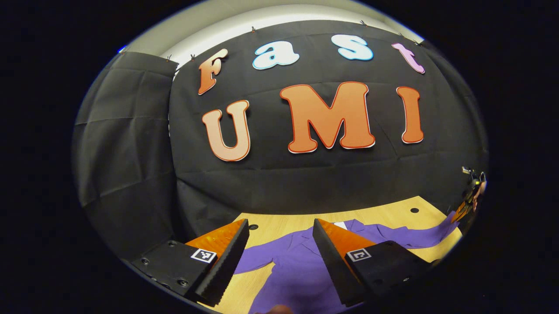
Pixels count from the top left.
Q: Depth reading at the purple long-sleeved garment at (301, 262)? [centimetres] Reply in plain English.
A: 36.5 centimetres or so.
Q: Is the surface at (360, 146) or is the surface at (268, 218) the farther one from the camera? Reply in plain English.
A: The surface at (268, 218), by depth.
Q: From the surface at (264, 152), how far is the purple long-sleeved garment at (301, 262)? [centimetres] Reply in plain English.
A: I'd say 55.9 centimetres.
Q: Estimate the distance between the camera and the surface at (357, 104). [centimetres] Reply in plain English.
A: It's 46.7 centimetres away.
Q: Ranking the surface at (354, 189) and the surface at (250, 173) by distance from the camera, which comes out farther? Reply in plain English.
A: The surface at (250, 173) is the farther one.
Q: What's the camera's distance to the surface at (264, 152)? [centimetres] Reply in plain English.
A: Depth: 65.3 centimetres.
Q: Estimate the camera's range to the surface at (316, 257). [centimetres] Reply in plain English.
A: Maybe 38.2 centimetres.
